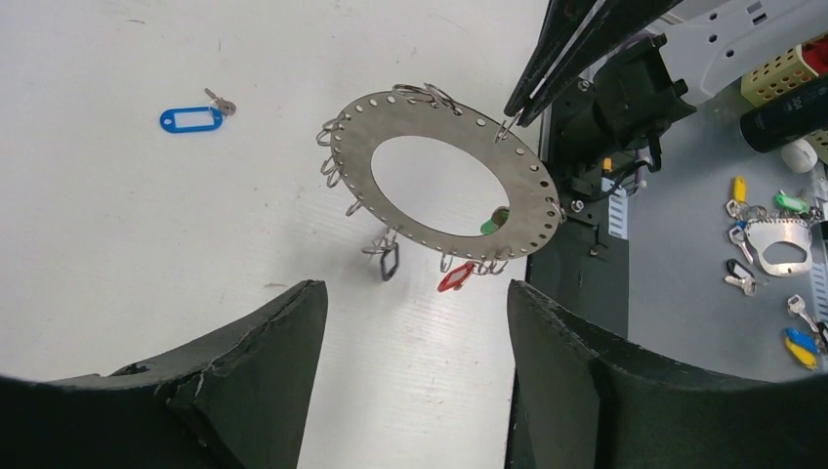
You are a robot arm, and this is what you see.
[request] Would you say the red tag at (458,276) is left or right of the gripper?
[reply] Right!
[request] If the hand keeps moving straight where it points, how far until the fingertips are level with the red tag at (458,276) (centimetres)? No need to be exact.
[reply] 15 cm from the fingertips.
